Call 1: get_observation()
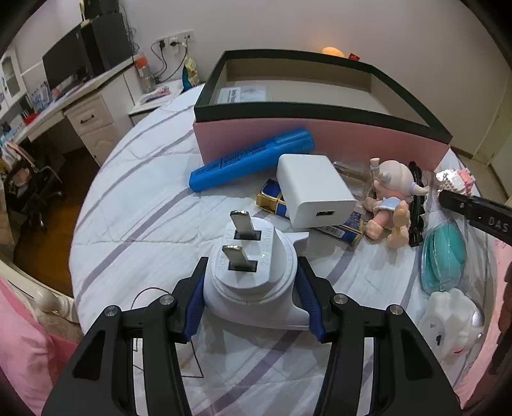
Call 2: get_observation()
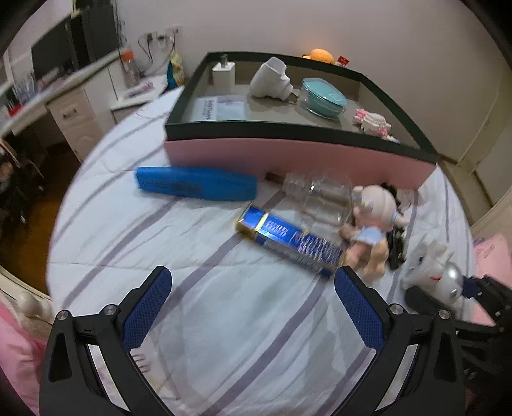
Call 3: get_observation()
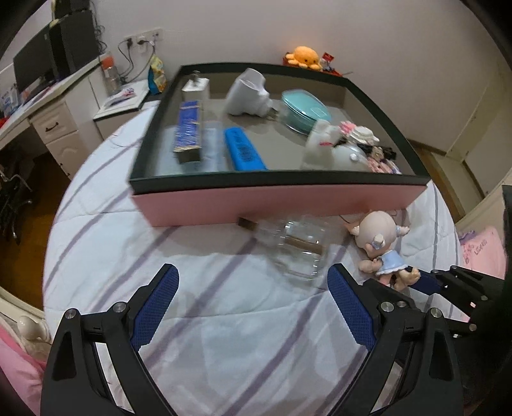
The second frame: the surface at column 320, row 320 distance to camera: 110mm
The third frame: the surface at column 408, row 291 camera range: 134mm
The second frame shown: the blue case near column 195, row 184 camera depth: 146mm
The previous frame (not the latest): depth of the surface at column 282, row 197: 161mm
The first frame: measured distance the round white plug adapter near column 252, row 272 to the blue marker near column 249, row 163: 92mm
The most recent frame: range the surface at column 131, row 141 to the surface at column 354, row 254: 282mm
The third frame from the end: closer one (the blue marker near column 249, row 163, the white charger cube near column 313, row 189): the white charger cube
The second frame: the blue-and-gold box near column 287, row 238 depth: 130mm
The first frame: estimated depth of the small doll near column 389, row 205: 120mm
